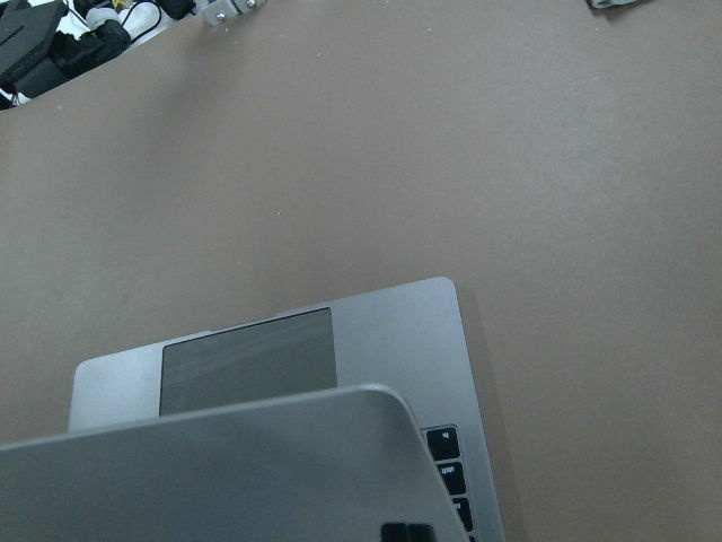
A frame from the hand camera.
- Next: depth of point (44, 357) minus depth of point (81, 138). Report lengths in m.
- Around -0.094 metres
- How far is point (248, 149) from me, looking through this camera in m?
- Around 0.446 metres
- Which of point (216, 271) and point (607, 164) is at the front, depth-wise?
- Point (607, 164)
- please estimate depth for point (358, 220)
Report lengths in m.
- Around 0.382 metres
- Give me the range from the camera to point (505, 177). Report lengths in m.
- Around 0.355 metres
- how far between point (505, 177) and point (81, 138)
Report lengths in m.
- Around 0.430 metres
